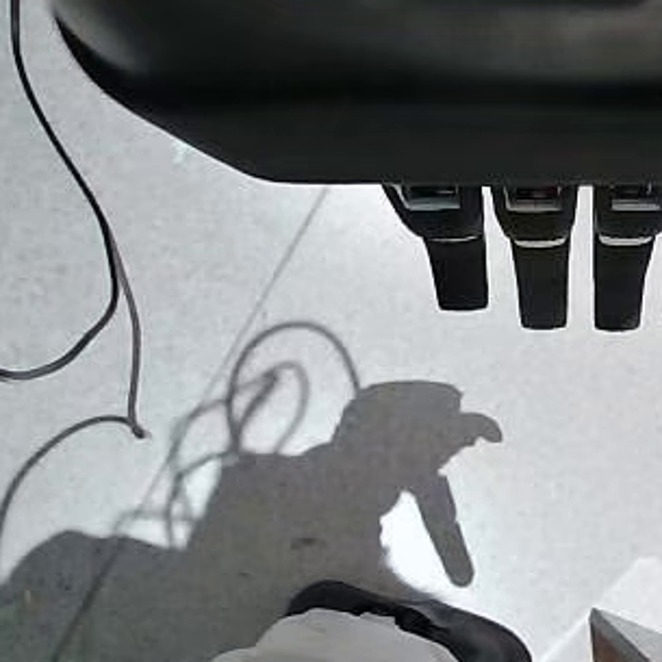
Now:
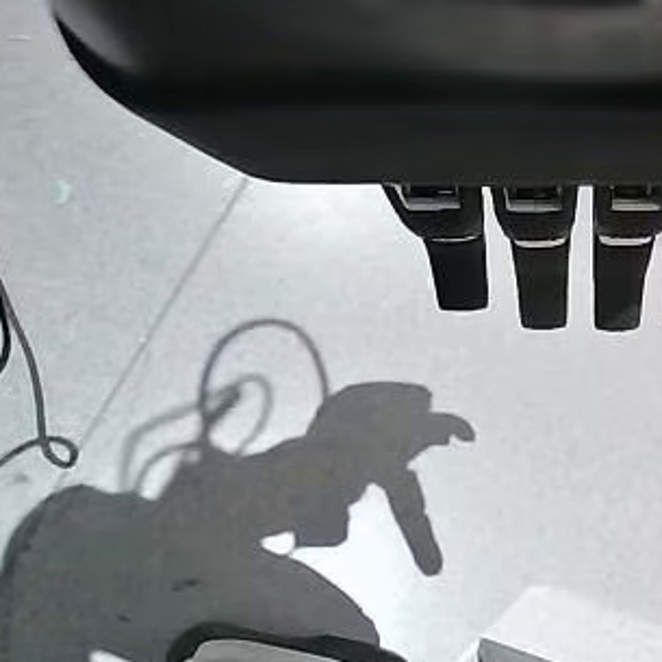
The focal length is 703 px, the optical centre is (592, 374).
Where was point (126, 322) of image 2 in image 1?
[242, 281]
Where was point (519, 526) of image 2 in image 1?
[627, 495]
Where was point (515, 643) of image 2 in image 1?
[627, 614]
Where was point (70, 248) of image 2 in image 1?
[187, 207]
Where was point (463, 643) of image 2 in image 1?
[574, 612]
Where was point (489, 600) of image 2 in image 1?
[599, 569]
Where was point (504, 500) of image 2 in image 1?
[612, 468]
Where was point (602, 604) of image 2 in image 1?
out of view
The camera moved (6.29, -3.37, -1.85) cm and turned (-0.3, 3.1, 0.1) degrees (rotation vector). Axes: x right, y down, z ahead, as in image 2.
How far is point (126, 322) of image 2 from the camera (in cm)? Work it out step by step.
Match in image 1: (242, 281)
Lens distortion: small
Without the rotation = (242, 281) rotated by (0.3, -3.1, -0.1) degrees = (193, 275)
Shift in x = 193 − 126 = 67 px
Pixels from centre = 193 − 592 = -399 px
Depth = (focal length × move right − pixels from centre × move ahead) ÷ shift = (703 × 6.29 − (-399) × (-1.85)) ÷ 67 = (4421.87 − 738.15) ÷ 67 = 3683.72 ÷ 67 = 55.0 cm
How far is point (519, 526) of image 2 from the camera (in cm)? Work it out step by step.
Match in image 1: (627, 495)
Lens distortion: small
Without the rotation = (627, 495) rotated by (0.3, -3.1, -0.1) degrees = (589, 491)
Shift in x = 589 − 519 = 70 px
Pixels from centre = 589 − 592 = -3 px
Depth = (focal length × move right − pixels from centre × move ahead) ÷ shift = (703 × 6.29 − (-3) × (-1.85)) ÷ 70 = (4421.87 − 5.55) ÷ 70 = 4416.32 ÷ 70 = 63.1 cm
